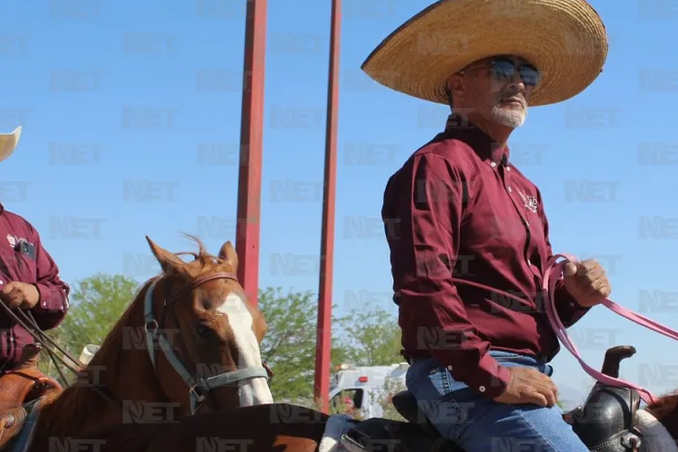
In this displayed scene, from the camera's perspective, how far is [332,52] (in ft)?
50.9

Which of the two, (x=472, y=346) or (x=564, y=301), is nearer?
(x=472, y=346)

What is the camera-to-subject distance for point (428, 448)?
353cm

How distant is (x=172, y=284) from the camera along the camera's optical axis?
5552 millimetres

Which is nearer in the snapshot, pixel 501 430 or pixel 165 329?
pixel 501 430

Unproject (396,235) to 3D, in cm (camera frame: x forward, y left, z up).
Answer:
(354, -20, -3)

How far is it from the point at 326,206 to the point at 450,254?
38.9 ft

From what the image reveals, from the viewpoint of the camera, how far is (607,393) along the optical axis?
140 inches

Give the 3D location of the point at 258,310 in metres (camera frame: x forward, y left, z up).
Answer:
(5.94, 0.47, -0.49)

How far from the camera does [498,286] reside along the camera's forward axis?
143 inches

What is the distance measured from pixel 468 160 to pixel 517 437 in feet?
3.33

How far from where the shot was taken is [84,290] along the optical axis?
102 ft

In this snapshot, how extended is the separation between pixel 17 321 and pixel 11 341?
0.38 feet

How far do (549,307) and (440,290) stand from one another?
56cm

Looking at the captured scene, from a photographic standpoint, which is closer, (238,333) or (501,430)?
(501,430)

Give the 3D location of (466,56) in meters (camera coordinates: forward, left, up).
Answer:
(4.07, -0.51, 0.68)

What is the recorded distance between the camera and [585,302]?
3856 mm

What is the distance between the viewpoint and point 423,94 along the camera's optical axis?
4455 millimetres

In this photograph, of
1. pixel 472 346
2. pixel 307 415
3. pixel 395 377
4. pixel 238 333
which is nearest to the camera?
pixel 472 346

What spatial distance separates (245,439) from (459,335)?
37.7 inches

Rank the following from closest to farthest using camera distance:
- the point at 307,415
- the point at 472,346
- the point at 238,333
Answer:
the point at 472,346 → the point at 307,415 → the point at 238,333

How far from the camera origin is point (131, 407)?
530 centimetres

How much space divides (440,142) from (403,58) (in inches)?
23.0
